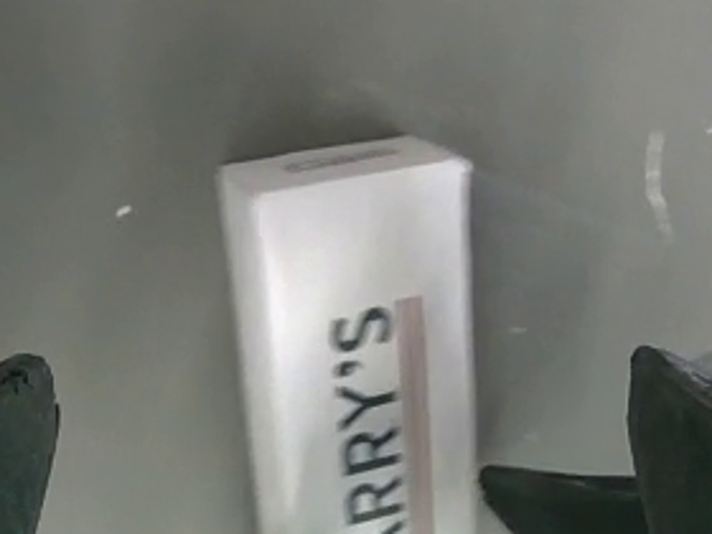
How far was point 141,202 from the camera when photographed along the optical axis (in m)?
0.257

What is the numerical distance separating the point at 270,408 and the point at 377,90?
0.300 feet

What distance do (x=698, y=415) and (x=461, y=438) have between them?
6.27 inches

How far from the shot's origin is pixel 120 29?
24.2 centimetres

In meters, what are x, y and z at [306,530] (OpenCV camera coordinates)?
(-0.013, 0.070, 0.266)

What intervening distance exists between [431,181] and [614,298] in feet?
0.354

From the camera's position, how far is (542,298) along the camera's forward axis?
319 millimetres

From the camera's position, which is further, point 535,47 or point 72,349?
point 535,47

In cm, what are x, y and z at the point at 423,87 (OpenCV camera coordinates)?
(1.9, -5.1, 28.0)

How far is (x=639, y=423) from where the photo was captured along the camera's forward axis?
0.477 ft

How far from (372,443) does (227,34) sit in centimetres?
11.4

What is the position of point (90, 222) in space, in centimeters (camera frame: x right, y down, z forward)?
(-6.8, -1.1, 25.3)

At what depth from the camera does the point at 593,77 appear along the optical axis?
30.2 centimetres

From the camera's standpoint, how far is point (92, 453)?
27.2 centimetres

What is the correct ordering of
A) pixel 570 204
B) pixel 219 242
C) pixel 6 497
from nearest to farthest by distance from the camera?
pixel 6 497 → pixel 219 242 → pixel 570 204

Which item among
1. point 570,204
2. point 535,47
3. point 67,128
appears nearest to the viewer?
point 67,128

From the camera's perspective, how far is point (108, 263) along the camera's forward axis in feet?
0.847

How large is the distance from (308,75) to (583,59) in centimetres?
8.8

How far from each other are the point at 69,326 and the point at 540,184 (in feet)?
0.477

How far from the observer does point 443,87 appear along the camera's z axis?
0.928 ft

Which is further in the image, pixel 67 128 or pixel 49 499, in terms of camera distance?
pixel 49 499

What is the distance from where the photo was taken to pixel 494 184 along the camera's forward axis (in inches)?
11.77

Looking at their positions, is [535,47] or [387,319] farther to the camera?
[535,47]
